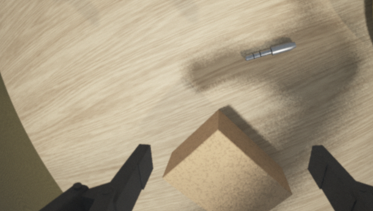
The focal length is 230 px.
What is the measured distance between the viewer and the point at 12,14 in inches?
10.42

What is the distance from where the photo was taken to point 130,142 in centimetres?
29.5

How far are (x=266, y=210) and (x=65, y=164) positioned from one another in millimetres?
304

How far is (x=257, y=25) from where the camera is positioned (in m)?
0.225

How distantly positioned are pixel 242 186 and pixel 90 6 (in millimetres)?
272

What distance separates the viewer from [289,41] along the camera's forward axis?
0.225 metres

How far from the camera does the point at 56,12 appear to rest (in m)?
0.254

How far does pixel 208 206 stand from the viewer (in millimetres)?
241

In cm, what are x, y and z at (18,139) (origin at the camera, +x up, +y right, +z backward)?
(-24.1, -111.5, -122.3)

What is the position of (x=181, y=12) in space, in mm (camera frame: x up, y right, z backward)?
(100, -7, -233)

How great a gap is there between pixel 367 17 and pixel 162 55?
25.4 cm

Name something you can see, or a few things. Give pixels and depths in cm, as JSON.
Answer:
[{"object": "plug", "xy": [272, 51], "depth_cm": 22.2}, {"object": "box", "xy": [227, 173], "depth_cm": 22.3}]

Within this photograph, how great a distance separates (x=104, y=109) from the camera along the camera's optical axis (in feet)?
0.937

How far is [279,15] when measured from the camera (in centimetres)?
21.8
